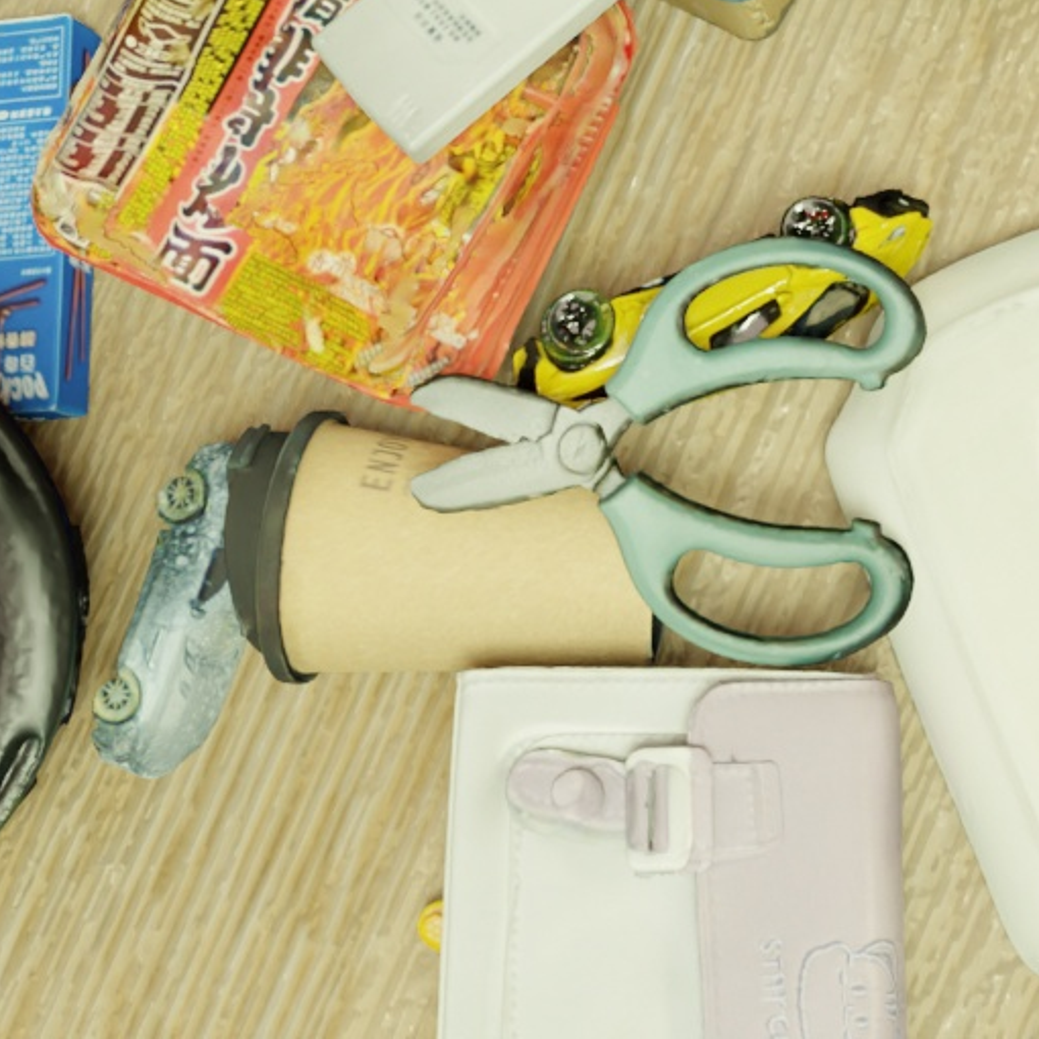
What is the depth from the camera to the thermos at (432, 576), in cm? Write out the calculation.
Edge pixels: (221, 554), (613, 534)
Actual span parallel to the image plane ≈ 13.2 cm
Span in pixels = √((613 - 221)² + (554 - 534)²) = 393 px
Focal length ≈ 1870 px
Depth = focal length · actual span / span in pixels = 1870 · 13.2 / 393 = 62.8 cm
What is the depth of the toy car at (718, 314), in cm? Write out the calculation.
Edge pixels: (507, 382), (929, 213)
Actual span parallel to the image plane ≈ 15.4 cm
Span in pixels = √((929 - 507)² + (382 - 213)²) = 455 px
Depth = focal length · actual span / span in pixels = 1870 · 15.4 / 455 = 63.3 cm
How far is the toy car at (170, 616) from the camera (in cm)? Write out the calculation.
Edge pixels: (232, 445), (127, 773)
Actual span parallel to the image plane ≈ 12.1 cm
Span in pixels = √((232 - 127)² + (773 - 445)²) = 344 px
Depth = focal length · actual span / span in pixels = 1870 · 12.1 / 344 = 65.8 cm
